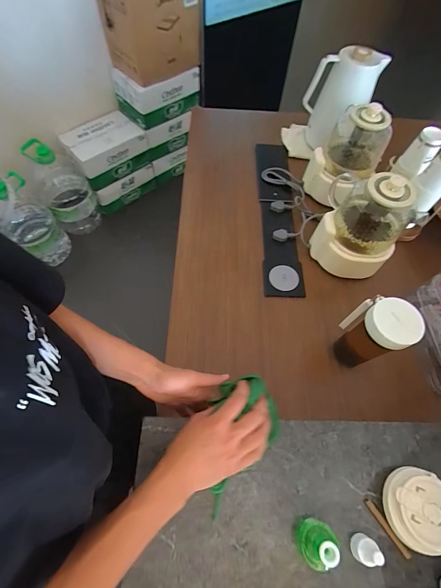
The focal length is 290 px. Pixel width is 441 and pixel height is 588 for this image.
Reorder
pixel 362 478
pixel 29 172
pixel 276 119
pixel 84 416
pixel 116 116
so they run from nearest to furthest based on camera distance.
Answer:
pixel 84 416 → pixel 362 478 → pixel 276 119 → pixel 29 172 → pixel 116 116

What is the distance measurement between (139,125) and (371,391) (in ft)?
5.017

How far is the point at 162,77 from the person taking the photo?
1330 millimetres

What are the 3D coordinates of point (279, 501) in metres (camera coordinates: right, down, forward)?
(0.077, 0.270, 0.380)

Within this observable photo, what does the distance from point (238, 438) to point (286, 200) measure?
0.666 meters

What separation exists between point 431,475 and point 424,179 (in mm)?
603

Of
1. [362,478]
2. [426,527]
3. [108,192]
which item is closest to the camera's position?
[426,527]

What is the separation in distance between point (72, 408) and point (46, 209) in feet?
4.758

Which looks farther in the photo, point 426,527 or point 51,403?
point 426,527

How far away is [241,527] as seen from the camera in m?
0.365

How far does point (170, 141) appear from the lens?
1582mm

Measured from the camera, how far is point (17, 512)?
8.03 inches

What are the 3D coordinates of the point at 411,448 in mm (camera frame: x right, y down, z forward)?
(270, 218, 411)

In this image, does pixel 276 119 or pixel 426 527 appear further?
pixel 276 119

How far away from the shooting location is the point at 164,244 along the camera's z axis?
163.8 centimetres

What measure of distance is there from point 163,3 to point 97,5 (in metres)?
0.298

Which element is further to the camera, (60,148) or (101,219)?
(101,219)

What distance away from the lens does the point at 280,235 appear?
0.767 metres

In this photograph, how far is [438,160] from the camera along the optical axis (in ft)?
2.058

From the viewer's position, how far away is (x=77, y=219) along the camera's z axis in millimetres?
1493

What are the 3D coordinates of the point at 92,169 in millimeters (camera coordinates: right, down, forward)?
(-633, -617, 1440)

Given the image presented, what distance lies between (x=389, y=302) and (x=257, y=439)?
31.2 cm

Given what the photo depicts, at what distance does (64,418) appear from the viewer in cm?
22.9
